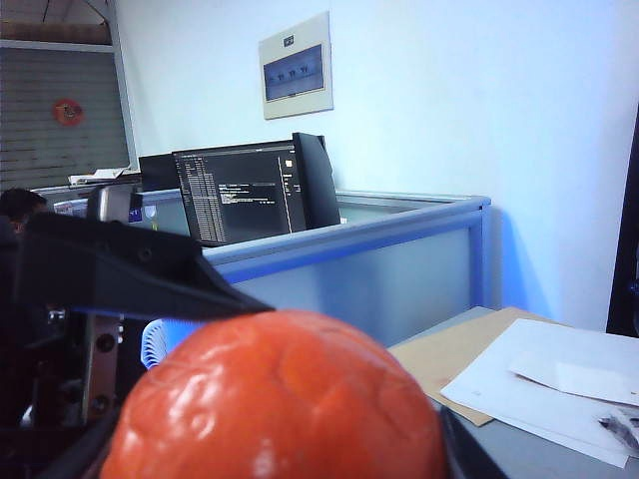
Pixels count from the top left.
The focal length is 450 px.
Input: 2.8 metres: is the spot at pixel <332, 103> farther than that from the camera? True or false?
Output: False
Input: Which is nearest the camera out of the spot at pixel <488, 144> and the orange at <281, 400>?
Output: The orange at <281, 400>
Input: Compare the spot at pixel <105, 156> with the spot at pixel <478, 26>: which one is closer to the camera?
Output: The spot at pixel <478, 26>
